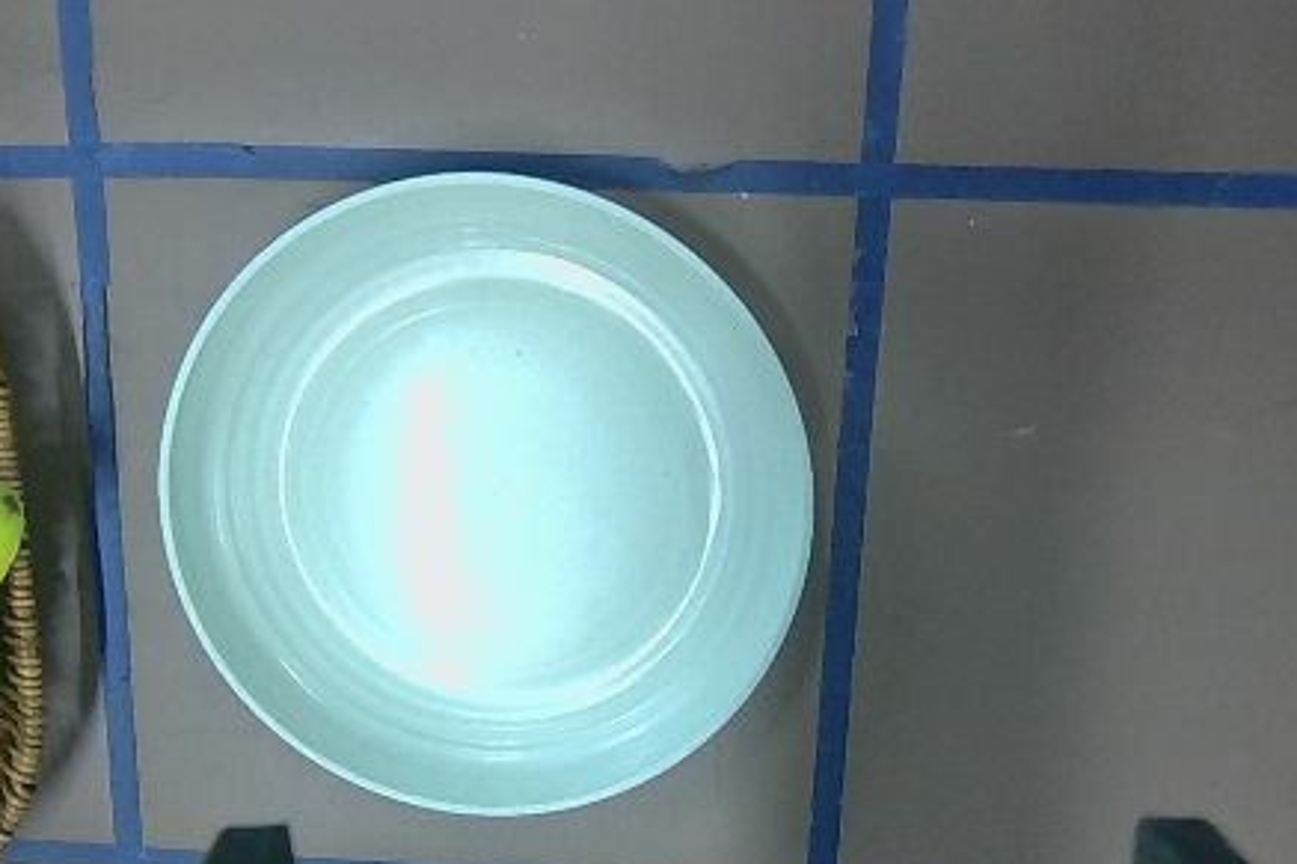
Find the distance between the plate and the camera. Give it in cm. roughly 43.1 cm
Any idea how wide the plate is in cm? roughly 19.6 cm
